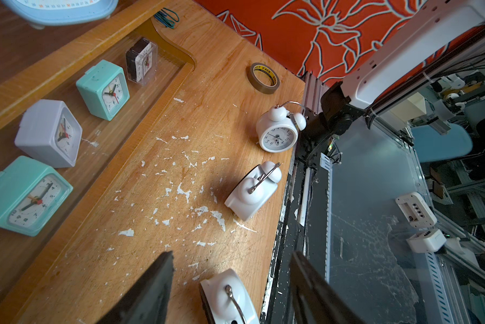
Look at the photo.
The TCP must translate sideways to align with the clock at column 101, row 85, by 17.4 cm left.
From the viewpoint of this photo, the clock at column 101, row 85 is 24.6 cm away.
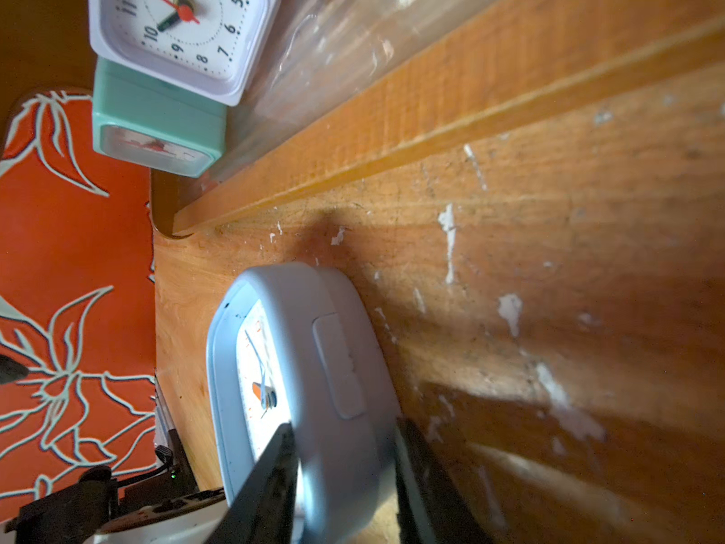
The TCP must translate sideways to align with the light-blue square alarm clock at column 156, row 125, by 9.8 cm left.
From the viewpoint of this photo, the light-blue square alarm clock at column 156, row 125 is 15.5 cm away.
